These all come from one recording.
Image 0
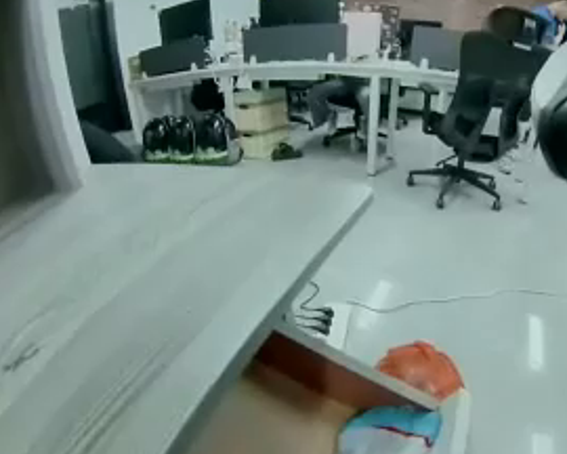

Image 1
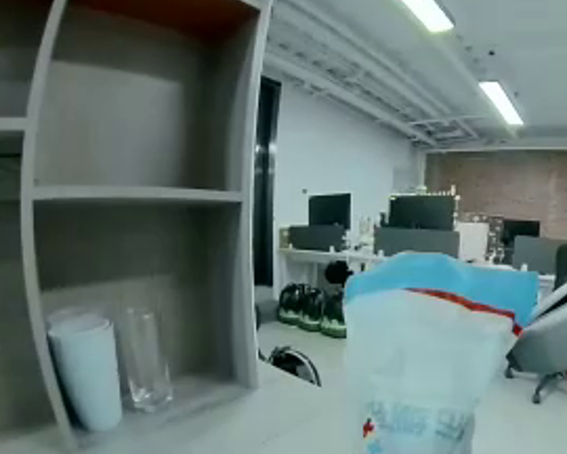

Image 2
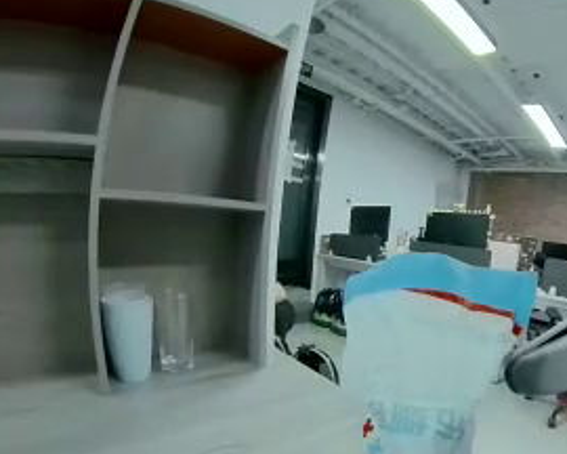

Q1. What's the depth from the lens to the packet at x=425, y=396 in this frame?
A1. About 0.09 meters

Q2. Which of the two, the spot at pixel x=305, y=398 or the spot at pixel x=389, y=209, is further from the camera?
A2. The spot at pixel x=389, y=209

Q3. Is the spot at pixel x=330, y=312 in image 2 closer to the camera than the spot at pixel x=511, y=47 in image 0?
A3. No

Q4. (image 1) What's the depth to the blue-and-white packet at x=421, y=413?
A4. About 0.09 meters

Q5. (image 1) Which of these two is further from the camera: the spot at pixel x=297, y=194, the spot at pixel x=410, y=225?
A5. The spot at pixel x=297, y=194

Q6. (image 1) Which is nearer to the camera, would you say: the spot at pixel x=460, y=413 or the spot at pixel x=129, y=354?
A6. The spot at pixel x=460, y=413

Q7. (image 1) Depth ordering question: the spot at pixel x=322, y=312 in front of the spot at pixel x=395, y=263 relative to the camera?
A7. No

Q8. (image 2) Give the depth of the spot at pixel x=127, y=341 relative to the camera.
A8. About 0.48 meters

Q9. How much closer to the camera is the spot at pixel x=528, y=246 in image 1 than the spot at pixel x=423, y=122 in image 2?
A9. 2.44 meters

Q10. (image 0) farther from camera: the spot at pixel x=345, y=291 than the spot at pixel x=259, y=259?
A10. Yes

